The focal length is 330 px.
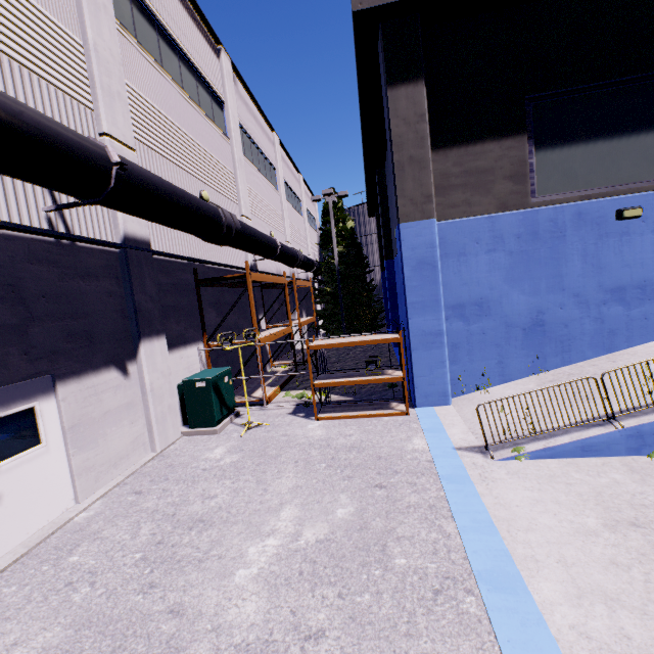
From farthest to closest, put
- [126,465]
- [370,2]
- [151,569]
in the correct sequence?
[370,2], [126,465], [151,569]

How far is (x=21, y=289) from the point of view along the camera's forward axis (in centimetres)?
549

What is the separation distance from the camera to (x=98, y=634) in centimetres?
357

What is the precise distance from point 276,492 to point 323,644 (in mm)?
2818

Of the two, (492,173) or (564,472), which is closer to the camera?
(564,472)

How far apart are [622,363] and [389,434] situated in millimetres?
5952

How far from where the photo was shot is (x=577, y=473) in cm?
534

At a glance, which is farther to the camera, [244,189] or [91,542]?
[244,189]

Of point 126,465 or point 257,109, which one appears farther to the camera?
point 257,109

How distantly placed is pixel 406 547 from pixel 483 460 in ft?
8.55

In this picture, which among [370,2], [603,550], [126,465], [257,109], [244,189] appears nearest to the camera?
[603,550]

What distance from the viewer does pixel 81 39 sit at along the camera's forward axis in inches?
285

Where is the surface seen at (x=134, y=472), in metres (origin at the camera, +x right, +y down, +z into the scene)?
(-4.25, 3.21, 7.22)

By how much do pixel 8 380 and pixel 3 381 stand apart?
2.8 inches

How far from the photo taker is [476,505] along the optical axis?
4859 millimetres

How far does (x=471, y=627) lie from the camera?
3.19 metres

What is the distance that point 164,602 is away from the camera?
12.7 feet

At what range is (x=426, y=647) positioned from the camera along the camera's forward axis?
3.07 m

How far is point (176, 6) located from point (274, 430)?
48.4 feet

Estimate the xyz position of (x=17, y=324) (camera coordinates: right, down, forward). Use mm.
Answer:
(-5077, -42, 5371)

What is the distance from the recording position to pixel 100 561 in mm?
4656

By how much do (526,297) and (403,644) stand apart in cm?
834

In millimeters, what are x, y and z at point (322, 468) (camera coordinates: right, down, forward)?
(-92, 2817, 6508)
